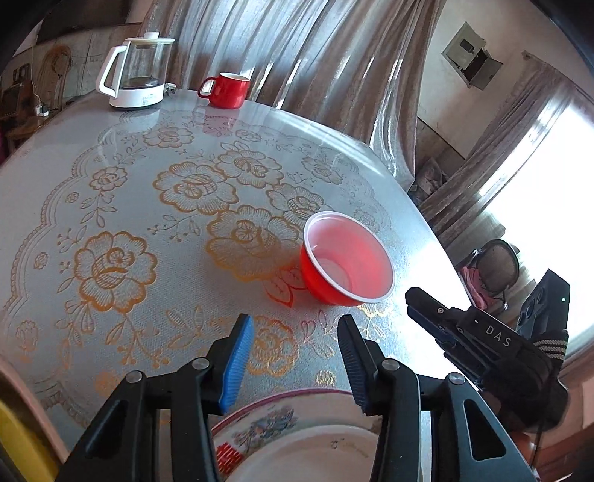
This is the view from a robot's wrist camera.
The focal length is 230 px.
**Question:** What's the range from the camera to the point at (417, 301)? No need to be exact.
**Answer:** 7 inches

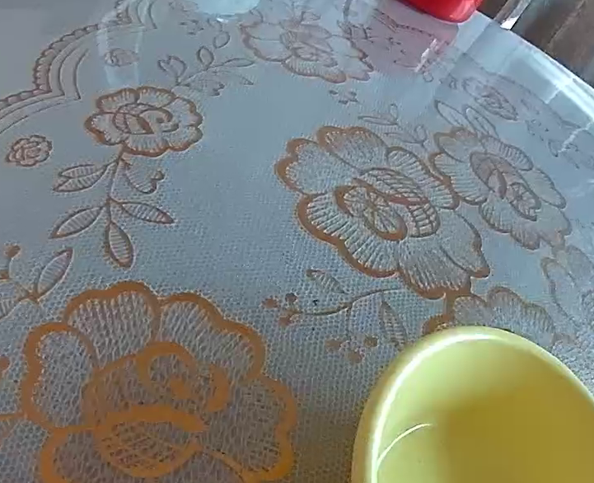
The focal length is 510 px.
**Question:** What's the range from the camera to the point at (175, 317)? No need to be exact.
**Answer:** 7 inches

